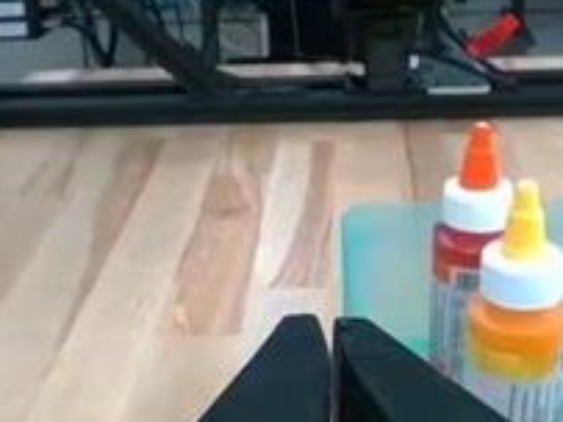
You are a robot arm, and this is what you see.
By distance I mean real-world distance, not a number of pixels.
Based on this photo, what's the distance between the spot at 95,95 and the spot at 486,279? Answer in a sentence. The direct distance between the spot at 95,95 and the spot at 486,279 works out to 0.559 m.
How far does the camera sit from the spot at 145,301? Answer in a sentence. The depth at the spot at 145,301 is 0.485 m.
Where along the depth axis is the spot at 56,181, counting from the camera? Answer in a sentence. Relative to the camera, the spot at 56,181 sits at a depth of 0.653 m.
How do the spot at 300,187 and the spot at 6,373 compare, which is closer to the camera? Answer in a sentence. Depth-wise, of the spot at 300,187 and the spot at 6,373, the nearer is the spot at 6,373.
the depth at the spot at 95,95? Answer in a sentence. The camera sees the spot at 95,95 at a depth of 0.796 m.
Where along the depth axis is the spot at 528,270, counting from the camera? Answer in a sentence. Measured from the camera, the spot at 528,270 is 0.295 m away.
